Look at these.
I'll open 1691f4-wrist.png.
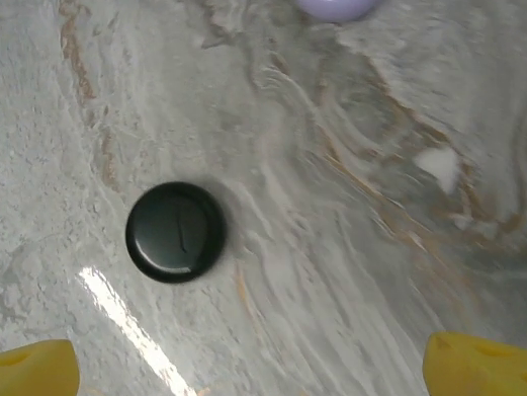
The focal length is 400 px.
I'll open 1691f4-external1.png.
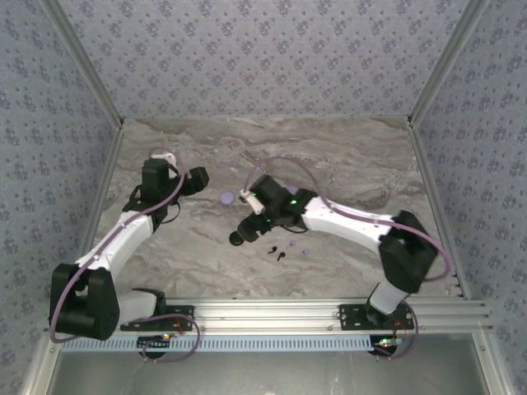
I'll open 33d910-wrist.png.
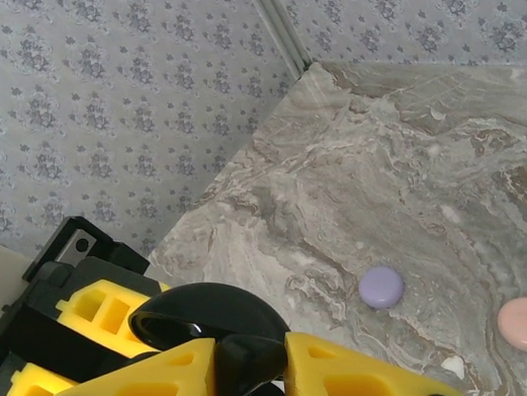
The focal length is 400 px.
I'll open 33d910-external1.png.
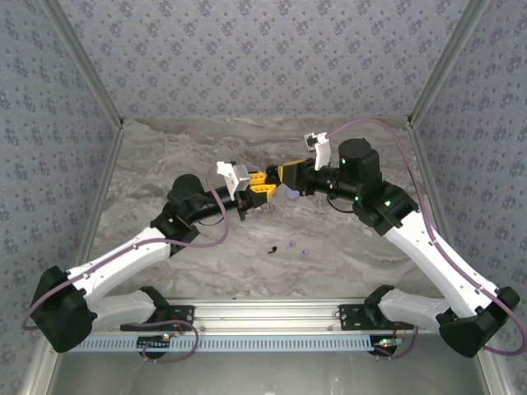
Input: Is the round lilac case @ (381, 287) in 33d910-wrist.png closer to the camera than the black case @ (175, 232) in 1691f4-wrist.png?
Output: No.
